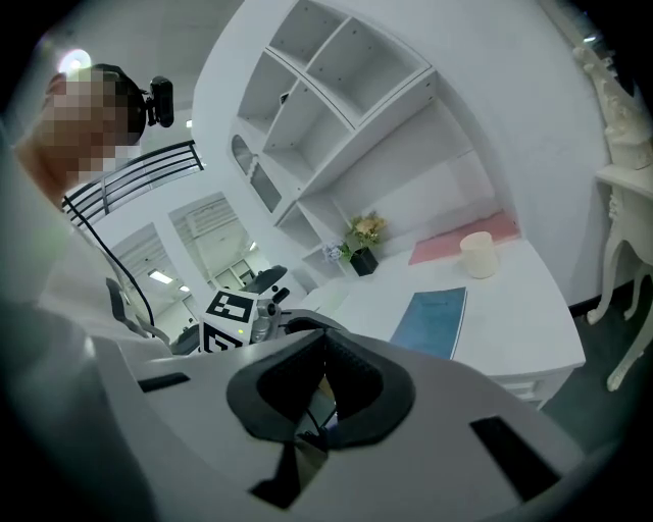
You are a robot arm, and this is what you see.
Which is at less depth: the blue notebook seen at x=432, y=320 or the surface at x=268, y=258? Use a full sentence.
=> Between the blue notebook seen at x=432, y=320 and the surface at x=268, y=258, the lens is nearest to the blue notebook seen at x=432, y=320.
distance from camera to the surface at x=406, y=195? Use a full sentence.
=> By my estimate, the surface at x=406, y=195 is 62.3 cm from the camera.
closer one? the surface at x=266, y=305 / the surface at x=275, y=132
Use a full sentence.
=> Looking at the surface at x=266, y=305 and the surface at x=275, y=132, the camera sits closer to the surface at x=266, y=305.
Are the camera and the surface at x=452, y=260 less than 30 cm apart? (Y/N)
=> N.
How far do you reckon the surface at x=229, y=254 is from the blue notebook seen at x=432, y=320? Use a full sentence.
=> Measured in 3D, the distance from the surface at x=229, y=254 to the blue notebook seen at x=432, y=320 is 515.7 cm.
